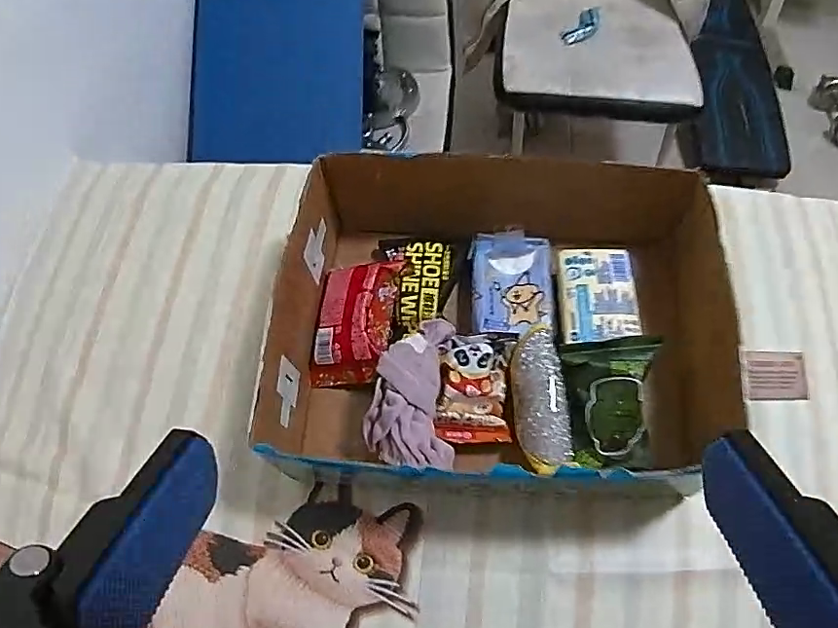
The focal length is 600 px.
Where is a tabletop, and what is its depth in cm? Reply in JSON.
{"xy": [142, 300], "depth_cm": 53.9}
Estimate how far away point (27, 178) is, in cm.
55.1
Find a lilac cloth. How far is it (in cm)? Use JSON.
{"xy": [407, 412], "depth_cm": 40.9}
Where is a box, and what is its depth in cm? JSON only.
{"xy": [721, 300], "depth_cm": 42.6}
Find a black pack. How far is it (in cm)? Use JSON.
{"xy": [421, 276], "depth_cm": 51.2}
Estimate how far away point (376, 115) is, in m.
1.062
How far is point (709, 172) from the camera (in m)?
1.477
